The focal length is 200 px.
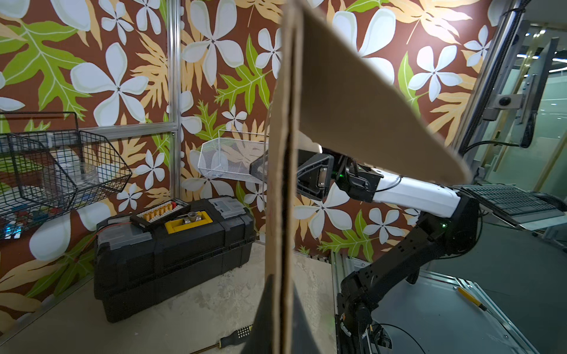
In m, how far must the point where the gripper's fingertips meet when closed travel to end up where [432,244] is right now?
0.488

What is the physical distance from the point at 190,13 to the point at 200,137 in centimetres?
41.7

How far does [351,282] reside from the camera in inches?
20.70

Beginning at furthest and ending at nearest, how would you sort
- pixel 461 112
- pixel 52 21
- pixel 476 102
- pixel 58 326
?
pixel 461 112 > pixel 476 102 > pixel 58 326 > pixel 52 21

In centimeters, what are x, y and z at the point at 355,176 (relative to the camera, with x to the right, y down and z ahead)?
(14.4, 0.4, 38.7)

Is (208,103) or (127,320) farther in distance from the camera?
(208,103)

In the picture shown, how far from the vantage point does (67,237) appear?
1.745ft

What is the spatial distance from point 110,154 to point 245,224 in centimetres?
45.4

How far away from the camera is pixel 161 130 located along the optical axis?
0.744m

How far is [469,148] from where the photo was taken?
59.6 centimetres

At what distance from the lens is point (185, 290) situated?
1.909 feet

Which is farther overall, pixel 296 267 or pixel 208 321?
pixel 296 267

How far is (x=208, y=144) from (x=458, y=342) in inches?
38.58

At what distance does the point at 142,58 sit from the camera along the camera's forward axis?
641mm

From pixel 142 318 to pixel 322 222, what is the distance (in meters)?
0.627

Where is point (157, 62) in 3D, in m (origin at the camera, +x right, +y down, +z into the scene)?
(-0.440, -0.371, 0.701)

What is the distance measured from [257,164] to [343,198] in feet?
1.844

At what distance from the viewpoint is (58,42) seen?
1.428 ft

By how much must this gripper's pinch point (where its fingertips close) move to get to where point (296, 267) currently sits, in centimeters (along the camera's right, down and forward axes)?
(5.5, 27.5, 64.6)

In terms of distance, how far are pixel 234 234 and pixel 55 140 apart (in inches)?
18.40

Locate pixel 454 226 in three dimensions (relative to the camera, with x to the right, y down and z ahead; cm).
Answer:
(35.9, 10.2, 41.1)

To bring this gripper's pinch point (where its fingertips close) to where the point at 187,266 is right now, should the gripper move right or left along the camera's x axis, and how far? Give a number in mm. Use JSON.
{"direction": "left", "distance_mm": 256}

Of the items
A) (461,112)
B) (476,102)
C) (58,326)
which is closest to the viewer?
(58,326)

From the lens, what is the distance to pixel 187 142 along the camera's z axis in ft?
2.821

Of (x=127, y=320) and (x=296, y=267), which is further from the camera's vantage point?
(x=296, y=267)

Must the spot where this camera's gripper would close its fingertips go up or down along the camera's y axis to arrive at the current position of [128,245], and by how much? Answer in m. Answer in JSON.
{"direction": "down", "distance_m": 0.105}

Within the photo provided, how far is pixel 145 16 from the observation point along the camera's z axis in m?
0.625
